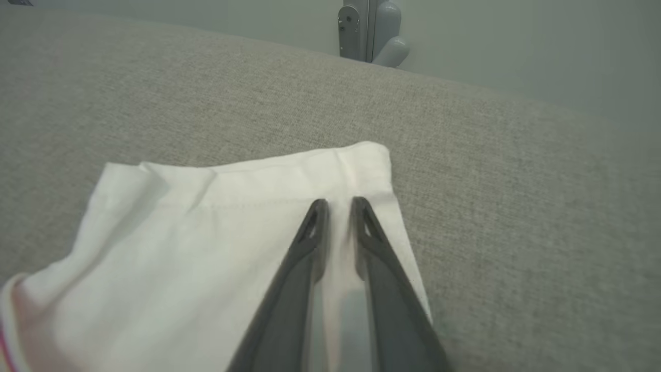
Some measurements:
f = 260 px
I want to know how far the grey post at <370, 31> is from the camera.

16.4 inches.

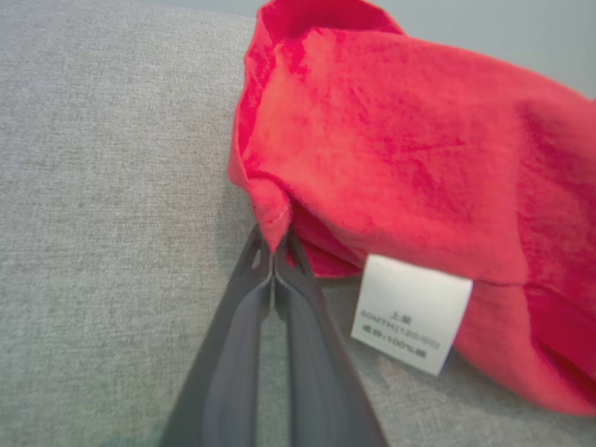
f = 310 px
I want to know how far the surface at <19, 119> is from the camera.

4.6 inches.

